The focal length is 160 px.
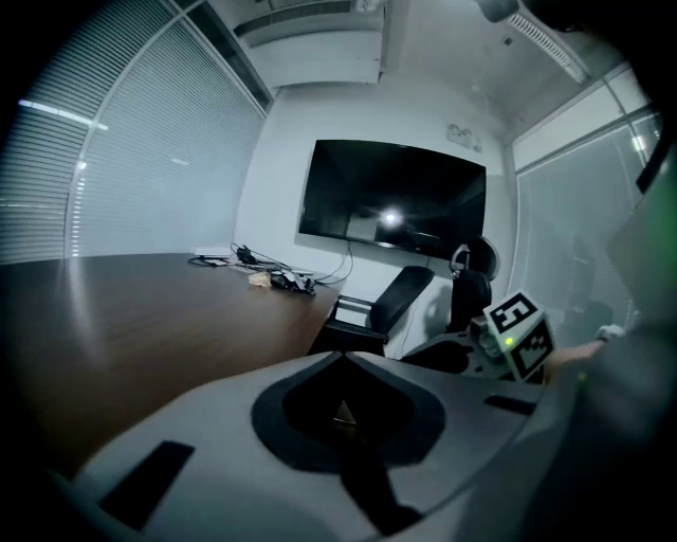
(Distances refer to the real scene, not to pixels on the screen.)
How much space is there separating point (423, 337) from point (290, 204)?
152.5cm

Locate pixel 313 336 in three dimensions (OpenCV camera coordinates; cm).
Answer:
(-6.7, 15.3, 36.8)

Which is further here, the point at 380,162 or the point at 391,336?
the point at 391,336

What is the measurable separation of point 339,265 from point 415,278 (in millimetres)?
571

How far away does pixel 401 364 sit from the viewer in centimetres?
8.6

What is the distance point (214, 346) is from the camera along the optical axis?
230 mm

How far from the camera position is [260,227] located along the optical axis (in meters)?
1.29

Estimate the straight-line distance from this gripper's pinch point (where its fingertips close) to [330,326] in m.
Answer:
0.59

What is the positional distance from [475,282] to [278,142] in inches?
72.04

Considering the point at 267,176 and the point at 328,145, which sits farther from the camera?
the point at 267,176

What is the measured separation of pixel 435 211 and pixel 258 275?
109.3 cm

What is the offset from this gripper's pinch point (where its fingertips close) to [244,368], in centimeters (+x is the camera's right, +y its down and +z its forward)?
(-16.2, 10.1, 10.1)

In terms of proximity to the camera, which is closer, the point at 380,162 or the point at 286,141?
the point at 380,162

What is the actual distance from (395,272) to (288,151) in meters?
1.41

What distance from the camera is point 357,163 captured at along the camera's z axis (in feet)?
3.21

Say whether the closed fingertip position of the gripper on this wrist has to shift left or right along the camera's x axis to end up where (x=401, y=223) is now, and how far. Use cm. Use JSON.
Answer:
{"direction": "right", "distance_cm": 38.0}

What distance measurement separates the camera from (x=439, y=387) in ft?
0.17

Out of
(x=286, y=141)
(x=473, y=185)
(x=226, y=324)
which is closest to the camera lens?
(x=226, y=324)

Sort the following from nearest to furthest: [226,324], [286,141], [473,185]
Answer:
1. [226,324]
2. [473,185]
3. [286,141]

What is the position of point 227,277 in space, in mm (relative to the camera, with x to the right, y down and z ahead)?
(-507, 23, 629)

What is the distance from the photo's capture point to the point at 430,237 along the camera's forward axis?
94.4cm

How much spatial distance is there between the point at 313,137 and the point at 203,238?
1278 millimetres

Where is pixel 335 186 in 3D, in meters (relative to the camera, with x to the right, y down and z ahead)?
(-0.037, -0.591, 1.018)

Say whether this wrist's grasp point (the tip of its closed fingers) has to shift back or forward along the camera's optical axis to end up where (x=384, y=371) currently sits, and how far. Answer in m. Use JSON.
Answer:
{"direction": "back", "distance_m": 0.032}

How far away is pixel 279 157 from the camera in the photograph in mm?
1231

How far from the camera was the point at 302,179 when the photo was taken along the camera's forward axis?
1207 millimetres

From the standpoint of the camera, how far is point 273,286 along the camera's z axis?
67.7 cm
